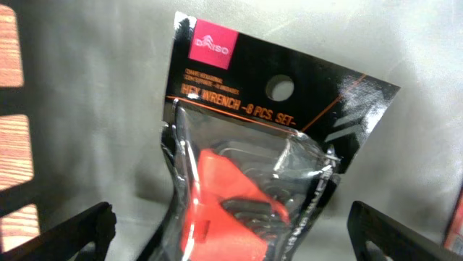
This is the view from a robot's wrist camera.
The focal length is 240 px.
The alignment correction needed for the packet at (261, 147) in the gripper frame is 1.3 cm to the right and 2.3 cm up.
